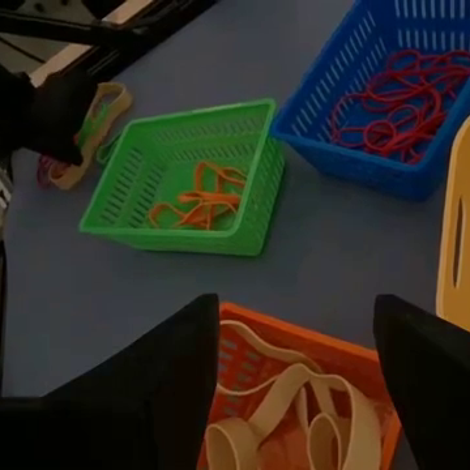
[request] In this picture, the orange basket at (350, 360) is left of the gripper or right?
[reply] right
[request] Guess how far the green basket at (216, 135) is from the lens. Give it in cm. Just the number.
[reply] 35.0
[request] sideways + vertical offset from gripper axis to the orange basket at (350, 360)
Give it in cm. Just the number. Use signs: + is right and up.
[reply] (3.2, -7.3)
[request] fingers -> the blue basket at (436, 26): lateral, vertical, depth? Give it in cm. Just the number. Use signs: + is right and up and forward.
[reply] (11.8, 9.2, 25.1)
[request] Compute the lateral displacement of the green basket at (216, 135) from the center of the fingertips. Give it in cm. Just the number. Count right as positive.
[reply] -4.9
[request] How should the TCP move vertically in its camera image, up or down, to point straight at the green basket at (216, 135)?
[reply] up
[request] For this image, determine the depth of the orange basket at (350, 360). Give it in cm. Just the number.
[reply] 20.6
